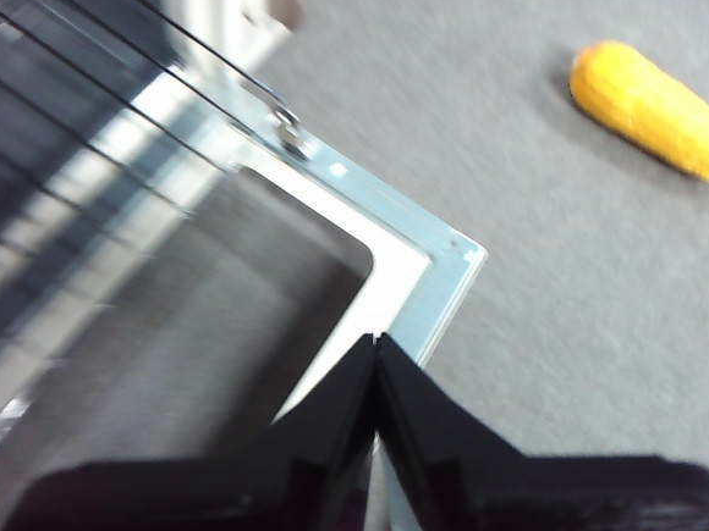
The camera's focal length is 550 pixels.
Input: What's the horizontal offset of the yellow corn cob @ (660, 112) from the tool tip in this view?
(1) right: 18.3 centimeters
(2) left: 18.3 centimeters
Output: 1
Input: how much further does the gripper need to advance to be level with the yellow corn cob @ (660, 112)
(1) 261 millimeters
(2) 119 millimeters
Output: 1
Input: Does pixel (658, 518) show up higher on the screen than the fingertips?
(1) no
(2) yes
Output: 1
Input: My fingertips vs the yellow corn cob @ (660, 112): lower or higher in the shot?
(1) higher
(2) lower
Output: 2
